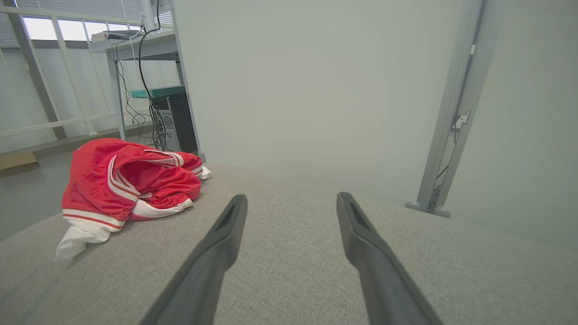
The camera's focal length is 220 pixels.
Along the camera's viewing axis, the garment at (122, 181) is 335 millimetres out.
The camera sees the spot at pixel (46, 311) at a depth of 215 millimetres.
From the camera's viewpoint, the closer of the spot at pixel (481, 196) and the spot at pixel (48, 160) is the spot at pixel (481, 196).
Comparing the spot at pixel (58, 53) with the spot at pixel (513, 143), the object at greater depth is the spot at pixel (58, 53).
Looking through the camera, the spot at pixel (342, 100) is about 629 millimetres away.
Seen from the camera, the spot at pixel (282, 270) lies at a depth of 243 millimetres.
